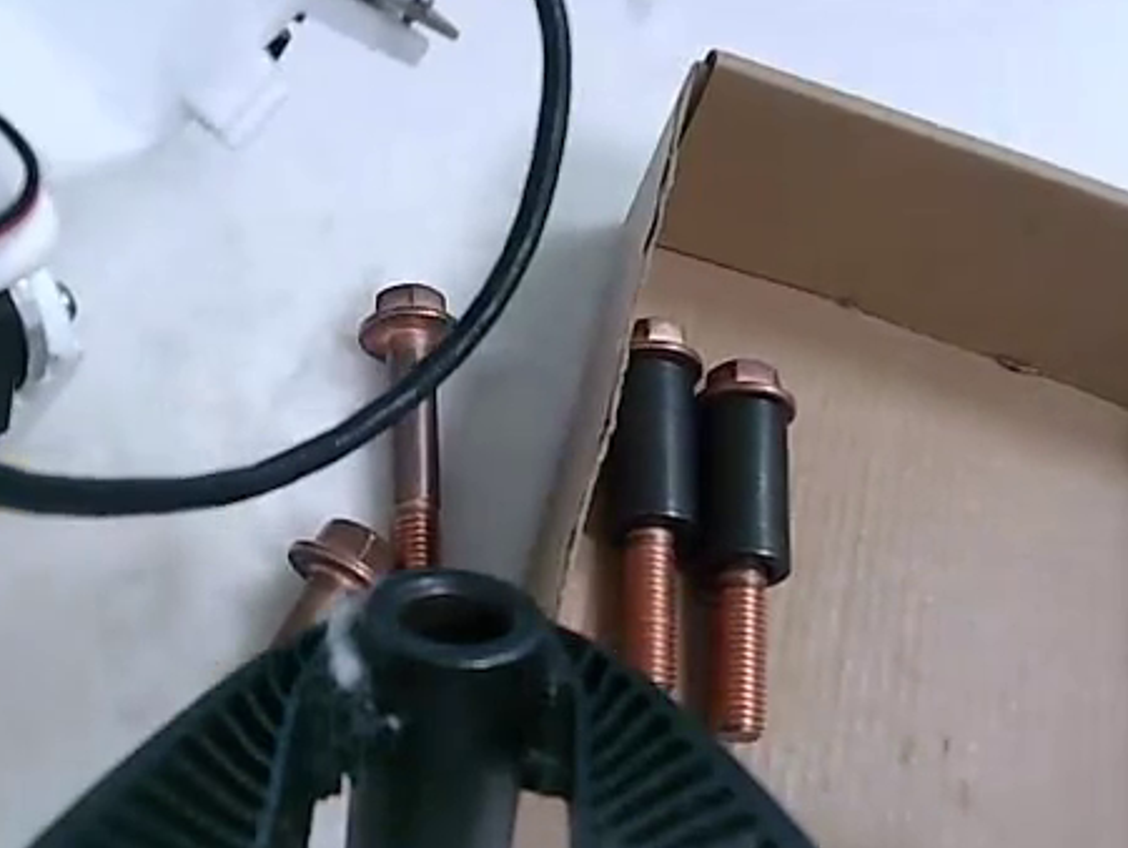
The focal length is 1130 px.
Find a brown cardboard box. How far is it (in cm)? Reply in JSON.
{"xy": [1011, 344], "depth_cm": 25.5}
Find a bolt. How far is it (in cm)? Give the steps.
Pixel: (748, 412)
Endpoints: (746, 360), (746, 741)
Apparent size = 741 − 360 = 381 px
Real size ≈ 7.4 cm
Distance = focal length × real size ÷ apparent size = 1130 × 7.4 ÷ 381 = 21.9 cm
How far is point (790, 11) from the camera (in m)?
0.312
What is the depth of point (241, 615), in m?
0.201
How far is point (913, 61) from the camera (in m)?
0.311
